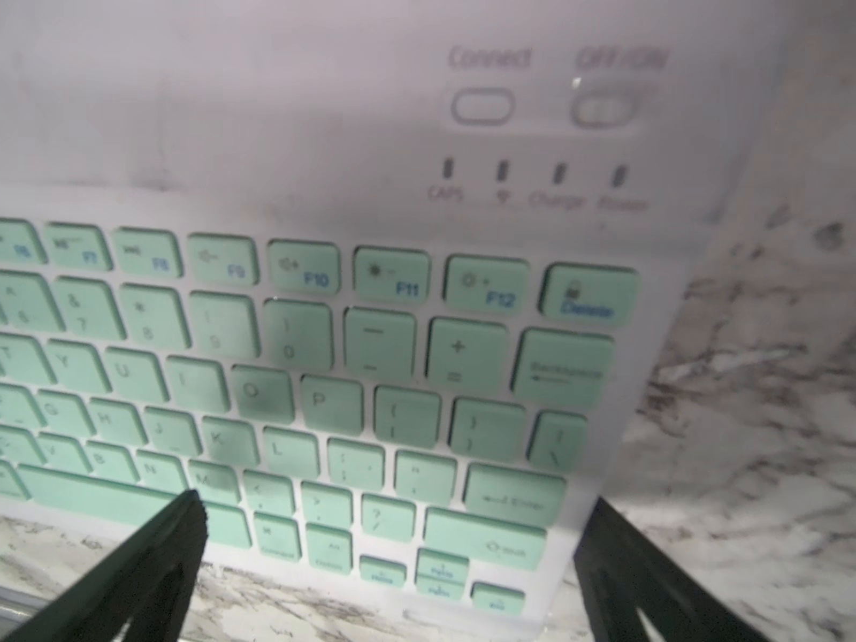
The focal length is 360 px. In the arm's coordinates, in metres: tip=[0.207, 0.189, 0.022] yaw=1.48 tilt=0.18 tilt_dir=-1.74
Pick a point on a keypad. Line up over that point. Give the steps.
Keypad: pixel (78, 391)
Going straight down, the gripper lands at: (387, 511)
Error right in the image ≈ -0.089 m
Error up in the image ≈ 0.024 m
Image right, in the arm's axes = (cos(yaw), sin(yaw)) = (cos(1.48), sin(1.48)) = (0.091, 0.996)
Image up, in the arm's axes = (-sin(yaw), cos(yaw)) = (-0.996, 0.091)
Move = error right · image right + error up · image up = -0.089 · (0.091, 0.996) + 0.024 · (-0.996, 0.091) = (-0.032, -0.086) m
New position = tip + move = (0.207, 0.189) + (-0.032, -0.086) = (0.175, 0.103) m
Length of the move = √((-0.032)² + (-0.086)²) = 0.092 m
Lined up already (within 0.02 m)? 0.092 ≥ 0.02, so no
